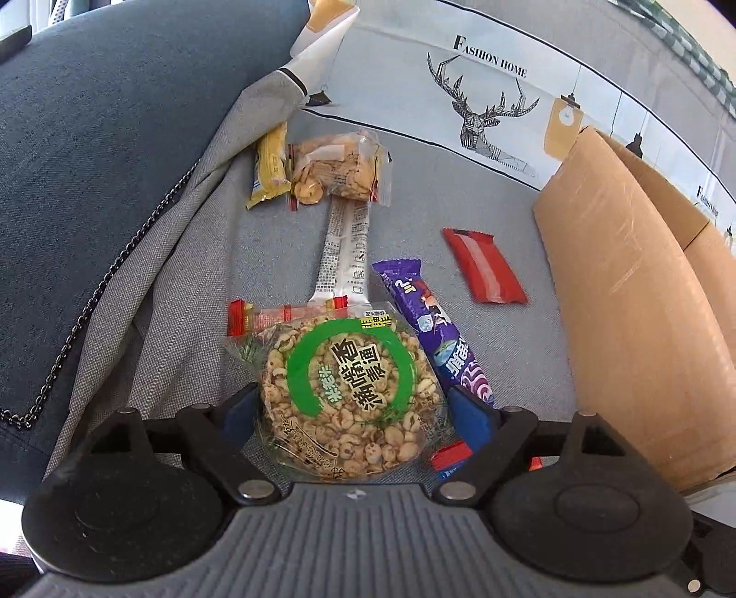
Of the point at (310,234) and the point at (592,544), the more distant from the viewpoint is the point at (310,234).
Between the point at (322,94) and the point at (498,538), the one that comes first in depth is the point at (498,538).
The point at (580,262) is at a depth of 10.0 in.
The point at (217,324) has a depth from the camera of 6.6 in.
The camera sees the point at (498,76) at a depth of 16.4 in.
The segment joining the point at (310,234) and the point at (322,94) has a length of 11.9 in.
